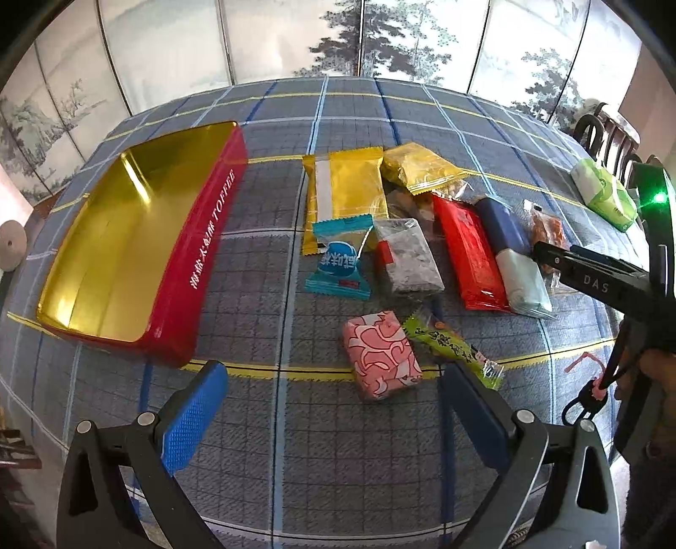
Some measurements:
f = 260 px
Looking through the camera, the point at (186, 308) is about 5.9 inches away.
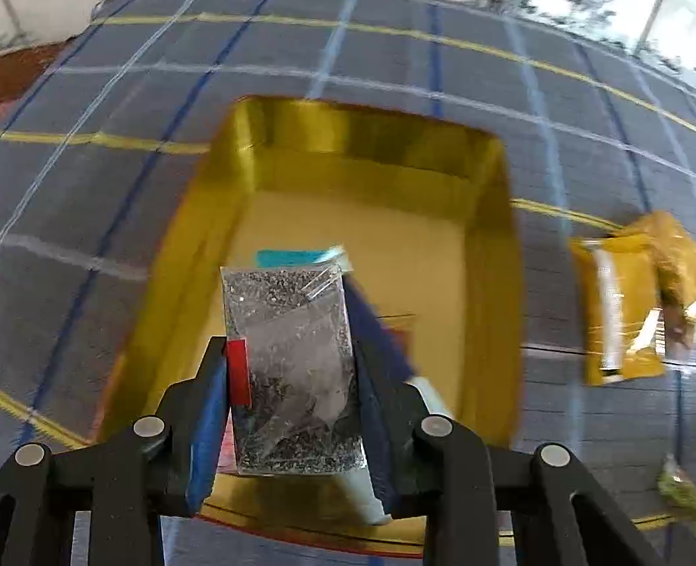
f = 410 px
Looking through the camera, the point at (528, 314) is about 9.3 inches away.
